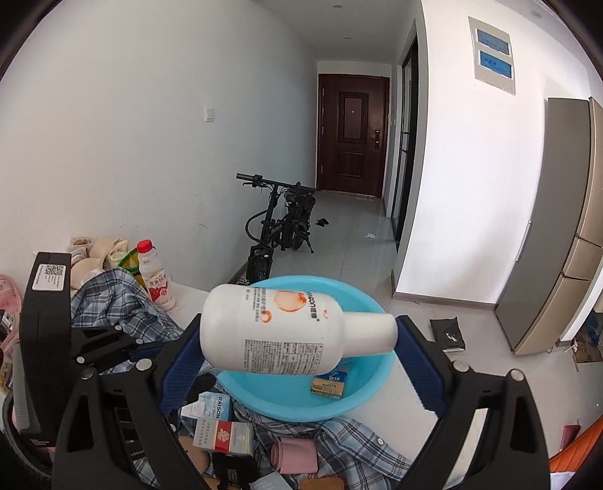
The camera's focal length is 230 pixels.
<question>If you measured straight from the basin @ <362, 396> to the spot at <309, 297> with a ruler, what would you get? I need it in feet.</question>
<answer>0.7 feet</answer>
<question>For this image, determine the depth of the basin @ <362, 396>. I need it in feet.</question>
<answer>0.8 feet</answer>
<question>For the spot at <375, 90> and the spot at <436, 231>, how much farther from the camera is the first? I need it in feet.</question>
<answer>5.4 feet</answer>
